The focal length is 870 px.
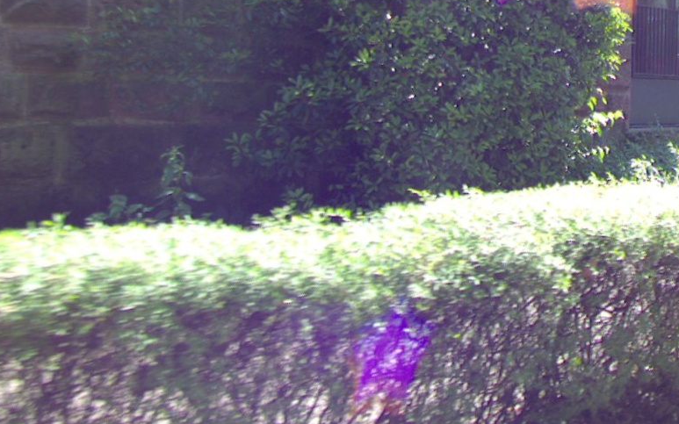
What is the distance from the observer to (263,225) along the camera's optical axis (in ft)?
27.9

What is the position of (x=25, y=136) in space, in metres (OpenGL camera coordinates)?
(-2.48, 0.60, -7.24)

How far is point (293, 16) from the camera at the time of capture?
822 centimetres

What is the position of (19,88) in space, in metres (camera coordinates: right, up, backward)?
(-2.52, 0.96, -7.19)

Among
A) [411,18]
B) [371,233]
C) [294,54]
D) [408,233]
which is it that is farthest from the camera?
[294,54]

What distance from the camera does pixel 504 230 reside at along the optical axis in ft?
27.9

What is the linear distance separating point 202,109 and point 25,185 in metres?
1.63

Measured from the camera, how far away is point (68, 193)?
7488 millimetres

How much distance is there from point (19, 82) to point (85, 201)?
3.56 ft

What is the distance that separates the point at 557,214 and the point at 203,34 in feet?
11.7

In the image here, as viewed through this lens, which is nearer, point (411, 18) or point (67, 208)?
point (411, 18)

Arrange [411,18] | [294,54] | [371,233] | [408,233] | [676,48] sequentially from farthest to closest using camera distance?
[676,48]
[294,54]
[408,233]
[371,233]
[411,18]

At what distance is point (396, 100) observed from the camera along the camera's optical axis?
7.12 metres

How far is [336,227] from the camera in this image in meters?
7.79

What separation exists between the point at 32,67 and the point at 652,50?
918 centimetres

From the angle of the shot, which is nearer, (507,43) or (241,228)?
(507,43)

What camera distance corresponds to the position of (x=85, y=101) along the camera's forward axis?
7501 mm

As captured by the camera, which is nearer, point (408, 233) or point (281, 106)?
point (281, 106)

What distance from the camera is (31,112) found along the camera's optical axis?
729 centimetres

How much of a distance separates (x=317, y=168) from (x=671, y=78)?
26.0 ft

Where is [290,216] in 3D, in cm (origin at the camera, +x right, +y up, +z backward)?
(-40, -2, -742)

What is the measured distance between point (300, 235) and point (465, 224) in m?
2.05

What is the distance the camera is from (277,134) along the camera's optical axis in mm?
7174
